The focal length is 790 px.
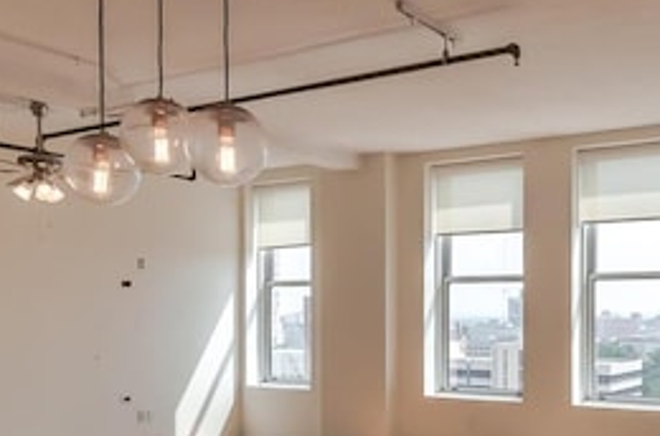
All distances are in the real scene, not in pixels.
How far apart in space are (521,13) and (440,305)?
4100 millimetres

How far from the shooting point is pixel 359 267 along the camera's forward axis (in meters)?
7.95

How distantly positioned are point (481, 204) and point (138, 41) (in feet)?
12.1

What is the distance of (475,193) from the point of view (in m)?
7.39

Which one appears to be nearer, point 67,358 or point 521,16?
point 521,16

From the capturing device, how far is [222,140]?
2.32m

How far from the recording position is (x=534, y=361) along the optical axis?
6750mm

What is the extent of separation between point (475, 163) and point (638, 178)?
5.17ft

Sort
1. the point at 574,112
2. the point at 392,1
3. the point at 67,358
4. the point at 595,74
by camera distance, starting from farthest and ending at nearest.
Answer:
the point at 67,358 → the point at 574,112 → the point at 595,74 → the point at 392,1

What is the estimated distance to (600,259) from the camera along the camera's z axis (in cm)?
656

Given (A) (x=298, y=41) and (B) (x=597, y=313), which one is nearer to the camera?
(A) (x=298, y=41)

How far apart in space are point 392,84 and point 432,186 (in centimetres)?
247

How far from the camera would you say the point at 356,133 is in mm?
6905

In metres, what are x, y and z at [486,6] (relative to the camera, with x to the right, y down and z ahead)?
(0.78, -1.01, 3.94)

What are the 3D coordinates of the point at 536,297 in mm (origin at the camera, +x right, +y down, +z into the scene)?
(1858, 708, 6791)

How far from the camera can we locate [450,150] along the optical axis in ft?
24.6

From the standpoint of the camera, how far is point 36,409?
23.4 ft

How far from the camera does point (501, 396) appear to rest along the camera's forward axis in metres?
7.03

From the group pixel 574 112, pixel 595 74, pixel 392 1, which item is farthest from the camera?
pixel 574 112

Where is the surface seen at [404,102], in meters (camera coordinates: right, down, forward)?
(0.57, -0.81, 5.82)

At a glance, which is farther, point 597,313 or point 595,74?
point 597,313

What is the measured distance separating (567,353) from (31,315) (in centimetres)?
464

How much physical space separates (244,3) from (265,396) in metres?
5.54
